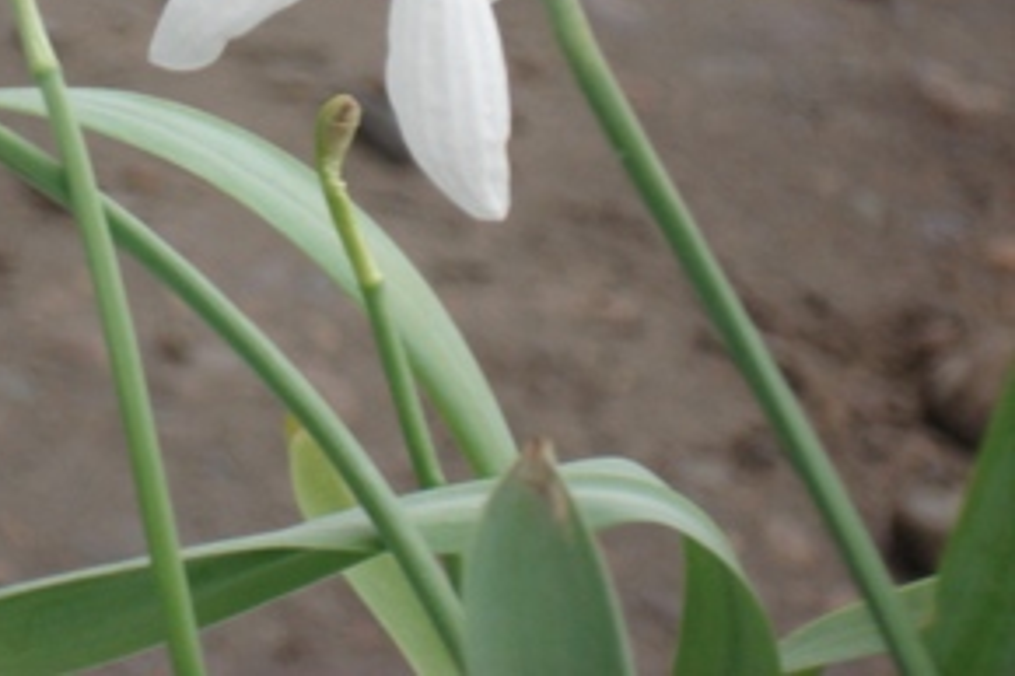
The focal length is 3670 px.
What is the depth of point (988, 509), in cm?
30.6
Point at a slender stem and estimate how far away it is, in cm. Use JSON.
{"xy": [372, 288], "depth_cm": 29.8}
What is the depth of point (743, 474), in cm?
50.7
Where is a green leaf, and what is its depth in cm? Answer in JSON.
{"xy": [306, 229], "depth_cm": 34.3}
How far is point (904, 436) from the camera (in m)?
0.515
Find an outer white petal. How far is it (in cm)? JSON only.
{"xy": [449, 68], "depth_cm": 27.7}
